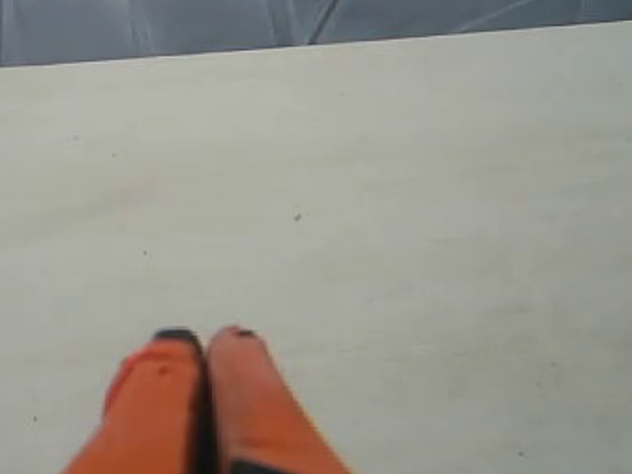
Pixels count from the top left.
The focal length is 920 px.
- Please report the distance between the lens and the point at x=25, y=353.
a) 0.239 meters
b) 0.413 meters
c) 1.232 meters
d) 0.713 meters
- b
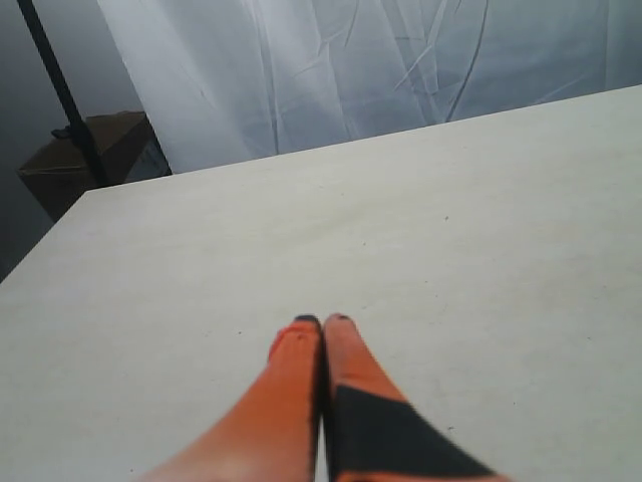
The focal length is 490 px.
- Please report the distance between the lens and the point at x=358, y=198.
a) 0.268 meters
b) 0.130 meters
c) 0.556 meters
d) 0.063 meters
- c
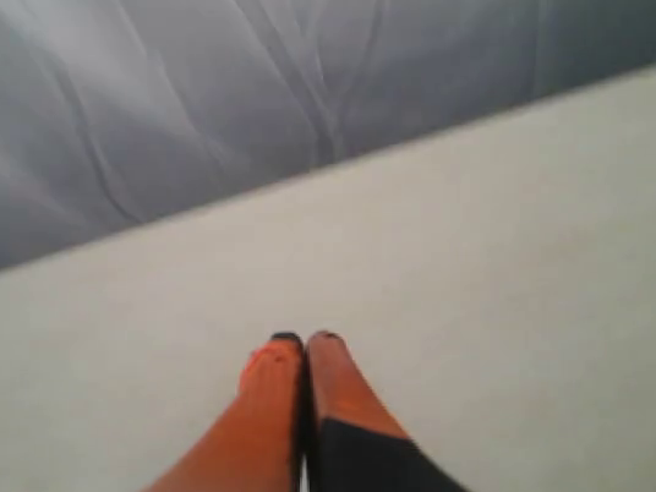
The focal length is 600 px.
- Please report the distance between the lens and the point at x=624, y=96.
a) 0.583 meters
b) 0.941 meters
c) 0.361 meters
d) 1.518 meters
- a
